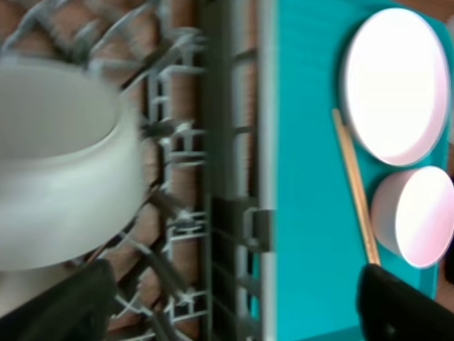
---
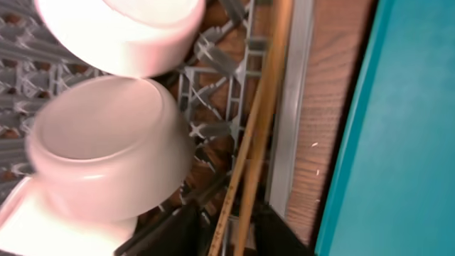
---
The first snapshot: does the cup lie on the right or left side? right
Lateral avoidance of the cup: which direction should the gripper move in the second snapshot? right
